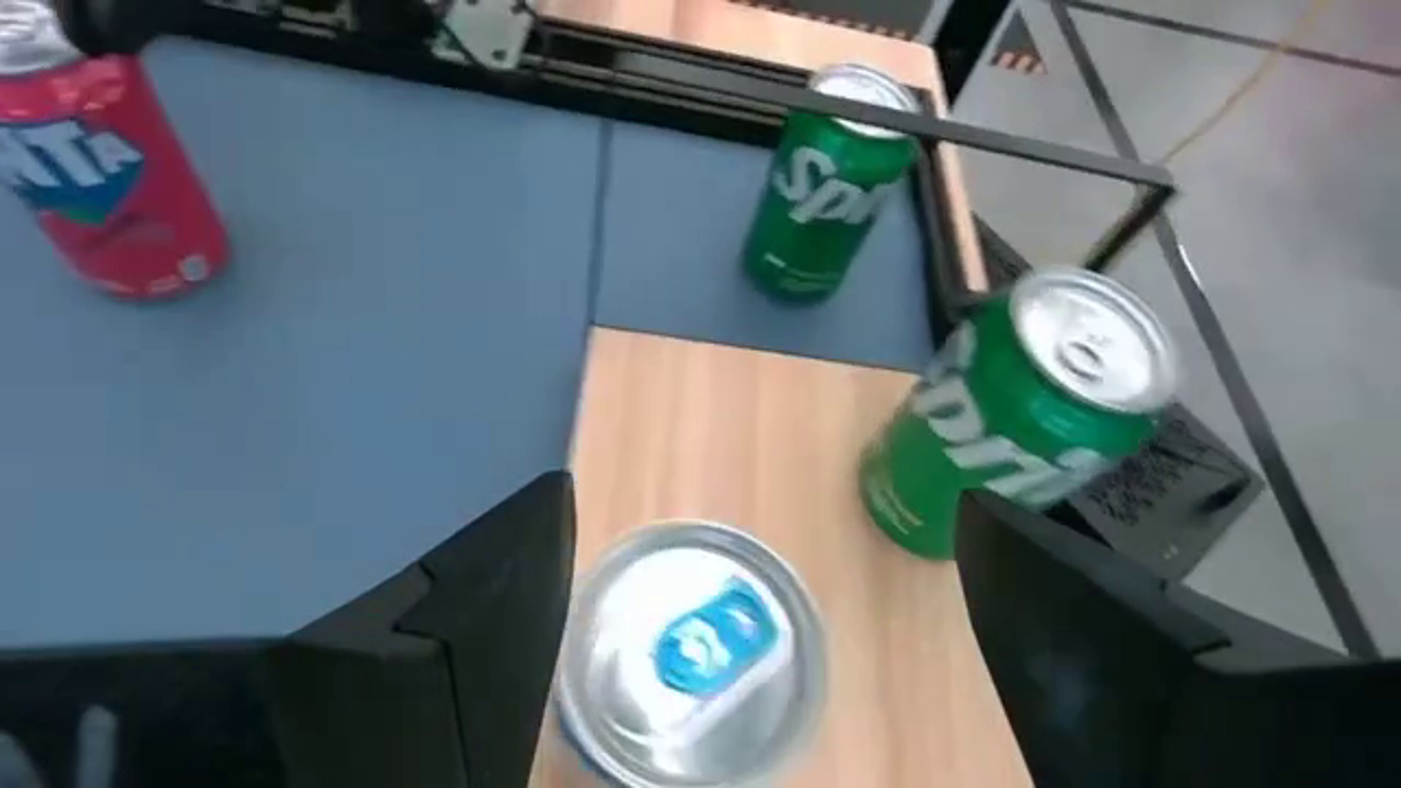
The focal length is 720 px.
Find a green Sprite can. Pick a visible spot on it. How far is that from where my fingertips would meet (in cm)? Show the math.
Where the fingertips would meet: pixel (780, 519), depth: about 10.9 cm
Green Sprite can: pixel (1038, 397), depth: about 21.1 cm
Ahead = object depth - fingertip depth = 21.1 - 10.9 = 10.2 cm
Right of the fingertips: about 8.6 cm
Down from the fingertips: about -1.9 cm
Straight-line distance = sqrt(ahead^2 + right^2 + down^2) = sqrt(10.2^2 + 8.6^2 + (-1.9)^2) = 13.5 cm
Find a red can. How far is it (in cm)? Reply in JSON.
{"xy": [95, 165], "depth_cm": 27.7}
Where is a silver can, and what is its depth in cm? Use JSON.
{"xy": [692, 655], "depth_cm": 13.2}
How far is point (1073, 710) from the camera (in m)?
0.08
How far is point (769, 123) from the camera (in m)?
0.48
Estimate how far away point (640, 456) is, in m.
0.30
